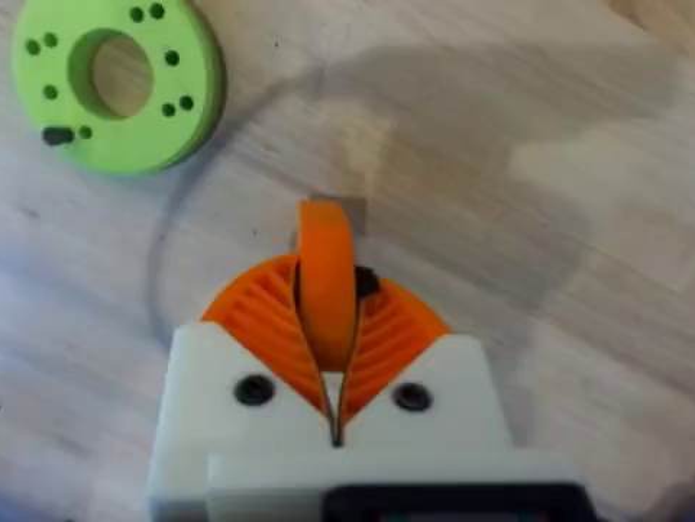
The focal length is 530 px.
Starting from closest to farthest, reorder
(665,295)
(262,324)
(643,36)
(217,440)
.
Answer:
(217,440) → (262,324) → (643,36) → (665,295)

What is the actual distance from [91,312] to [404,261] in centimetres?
16.9

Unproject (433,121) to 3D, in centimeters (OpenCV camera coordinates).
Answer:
(4.0, -6.5, 24.7)

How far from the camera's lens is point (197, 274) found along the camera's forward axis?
27.3 cm

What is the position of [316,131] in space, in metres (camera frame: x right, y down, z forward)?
(-0.015, -0.061, 0.249)

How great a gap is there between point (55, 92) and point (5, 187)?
6.3 centimetres

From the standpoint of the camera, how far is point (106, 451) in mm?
308

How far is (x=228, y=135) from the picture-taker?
250 mm

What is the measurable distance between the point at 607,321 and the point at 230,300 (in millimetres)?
204

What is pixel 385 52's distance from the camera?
0.780 ft

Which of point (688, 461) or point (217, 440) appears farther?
point (688, 461)

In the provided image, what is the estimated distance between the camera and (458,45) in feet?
0.777

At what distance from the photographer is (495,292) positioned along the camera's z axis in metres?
0.274

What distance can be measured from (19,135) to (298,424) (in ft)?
0.710

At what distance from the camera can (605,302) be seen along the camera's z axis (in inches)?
10.85

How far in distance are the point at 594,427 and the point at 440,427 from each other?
0.200 meters

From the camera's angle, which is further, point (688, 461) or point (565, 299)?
point (688, 461)

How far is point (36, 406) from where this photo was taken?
0.298 m

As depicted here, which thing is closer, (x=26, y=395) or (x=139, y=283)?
(x=139, y=283)

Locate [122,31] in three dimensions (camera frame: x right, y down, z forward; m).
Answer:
(-0.095, -0.097, 0.217)

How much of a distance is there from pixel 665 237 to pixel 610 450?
0.406 feet

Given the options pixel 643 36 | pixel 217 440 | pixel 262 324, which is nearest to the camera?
pixel 217 440

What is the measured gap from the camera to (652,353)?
284 mm
